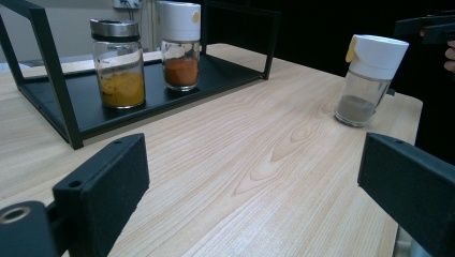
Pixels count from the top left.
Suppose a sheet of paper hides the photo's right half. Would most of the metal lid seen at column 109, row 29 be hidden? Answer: No.
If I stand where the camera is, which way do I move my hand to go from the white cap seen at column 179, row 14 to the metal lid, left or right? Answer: Left.
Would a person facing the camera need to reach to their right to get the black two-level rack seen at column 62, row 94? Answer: Yes.
